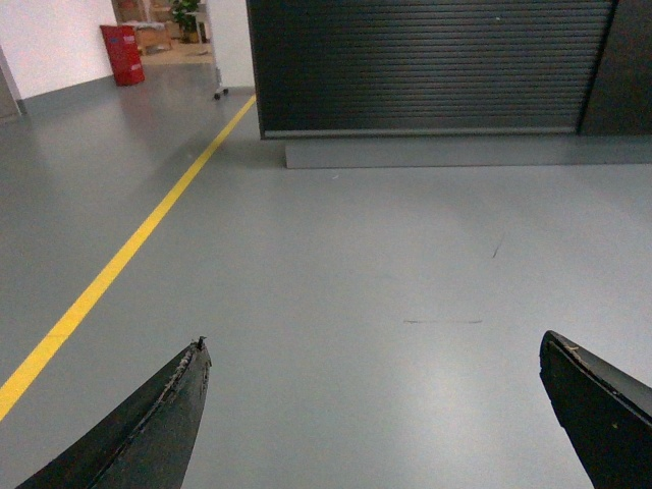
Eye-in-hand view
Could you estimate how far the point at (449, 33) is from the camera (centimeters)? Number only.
152

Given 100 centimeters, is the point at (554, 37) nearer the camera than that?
no

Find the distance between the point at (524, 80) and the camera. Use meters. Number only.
1.60

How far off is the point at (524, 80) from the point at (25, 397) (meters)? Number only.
1.85

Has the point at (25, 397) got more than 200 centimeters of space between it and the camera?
no

